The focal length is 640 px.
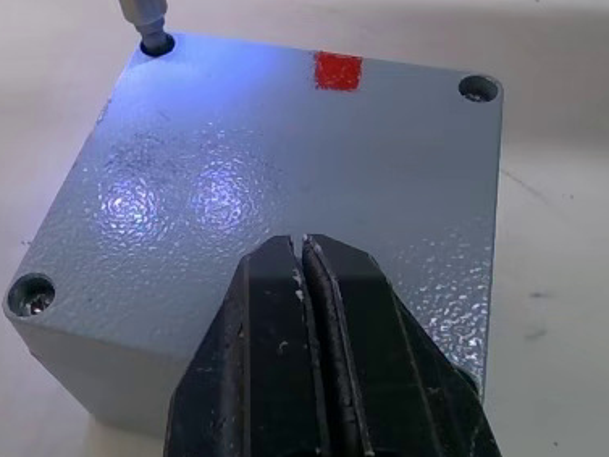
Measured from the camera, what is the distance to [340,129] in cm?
12.0

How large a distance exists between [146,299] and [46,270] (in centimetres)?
1.8

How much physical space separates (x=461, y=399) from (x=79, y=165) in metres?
0.081

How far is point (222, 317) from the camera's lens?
0.082 m

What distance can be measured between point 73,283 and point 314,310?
0.043 metres

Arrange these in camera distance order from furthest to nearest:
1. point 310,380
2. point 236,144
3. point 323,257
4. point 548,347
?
point 548,347 → point 236,144 → point 323,257 → point 310,380

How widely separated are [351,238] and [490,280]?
0.023 m

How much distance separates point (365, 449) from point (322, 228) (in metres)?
0.052

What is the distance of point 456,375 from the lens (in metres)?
0.070

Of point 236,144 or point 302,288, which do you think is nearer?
point 302,288

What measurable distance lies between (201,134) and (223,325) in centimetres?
5.3

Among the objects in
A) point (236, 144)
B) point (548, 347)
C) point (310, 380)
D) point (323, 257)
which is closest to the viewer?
point (310, 380)

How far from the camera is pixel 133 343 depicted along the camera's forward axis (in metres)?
0.098

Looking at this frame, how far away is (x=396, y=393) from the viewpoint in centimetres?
6.5

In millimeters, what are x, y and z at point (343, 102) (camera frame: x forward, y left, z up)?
(124, -7, 24)

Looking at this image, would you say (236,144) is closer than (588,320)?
Yes

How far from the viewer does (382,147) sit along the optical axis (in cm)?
11.9

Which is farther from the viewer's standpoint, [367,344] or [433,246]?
[433,246]

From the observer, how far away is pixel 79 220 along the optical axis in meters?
0.109

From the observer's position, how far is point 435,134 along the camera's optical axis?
0.121m

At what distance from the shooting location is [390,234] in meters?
0.108

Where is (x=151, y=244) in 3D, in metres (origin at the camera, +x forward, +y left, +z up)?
(0.108, 0.027, -0.003)

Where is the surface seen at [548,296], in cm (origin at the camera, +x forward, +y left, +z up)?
(16.5, -6.0, -1.7)
